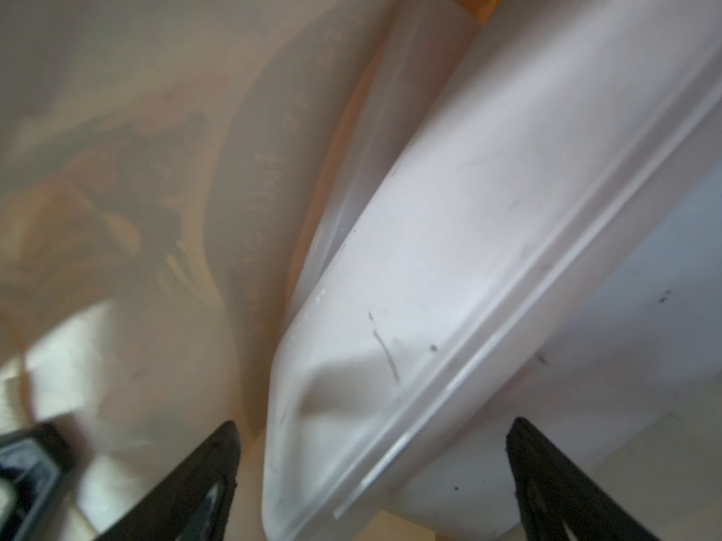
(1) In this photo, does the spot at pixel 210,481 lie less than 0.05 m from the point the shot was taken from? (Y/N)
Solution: N
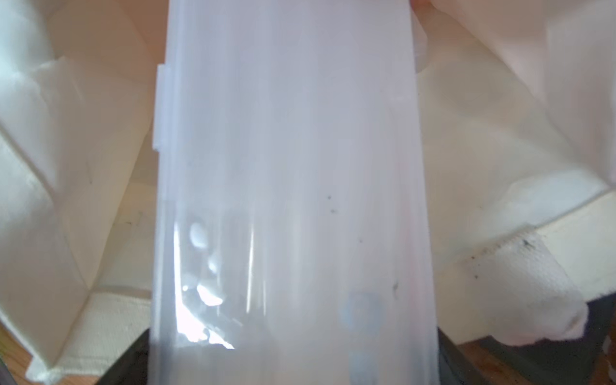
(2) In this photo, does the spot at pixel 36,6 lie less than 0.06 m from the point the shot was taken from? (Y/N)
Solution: N
